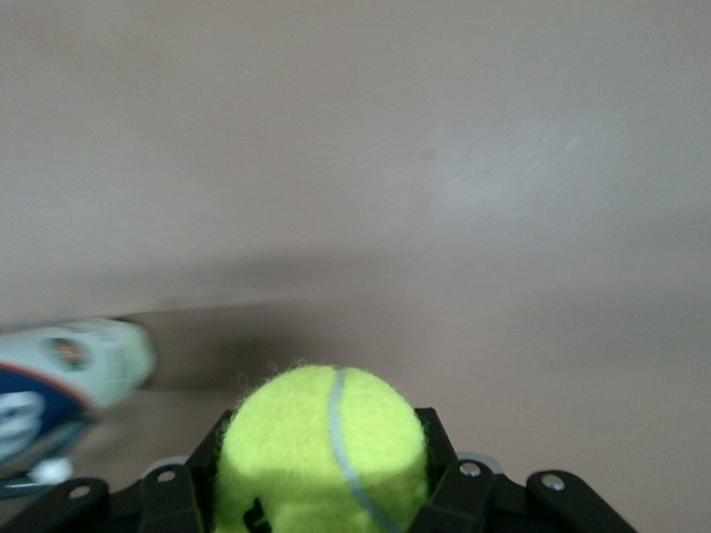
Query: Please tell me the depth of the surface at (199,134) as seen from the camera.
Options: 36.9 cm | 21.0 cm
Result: 36.9 cm
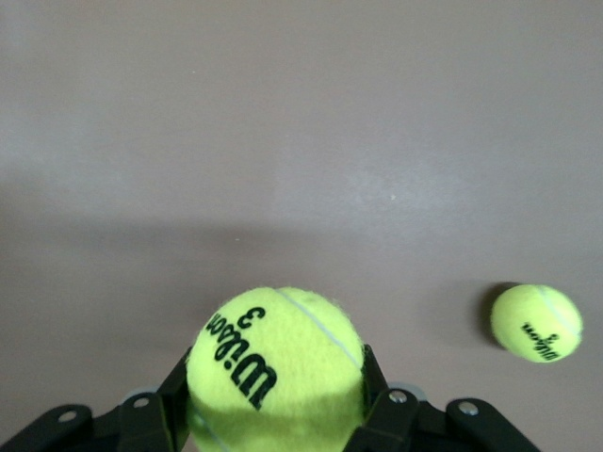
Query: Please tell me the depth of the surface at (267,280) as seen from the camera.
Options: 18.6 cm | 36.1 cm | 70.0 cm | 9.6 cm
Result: 36.1 cm
